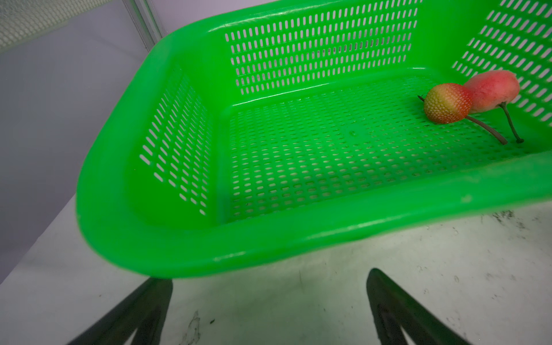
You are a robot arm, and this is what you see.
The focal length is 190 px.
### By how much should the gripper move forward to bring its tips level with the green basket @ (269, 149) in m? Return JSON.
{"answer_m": 0.142}

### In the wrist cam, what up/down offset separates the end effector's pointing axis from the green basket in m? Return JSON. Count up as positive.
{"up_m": 0.010}

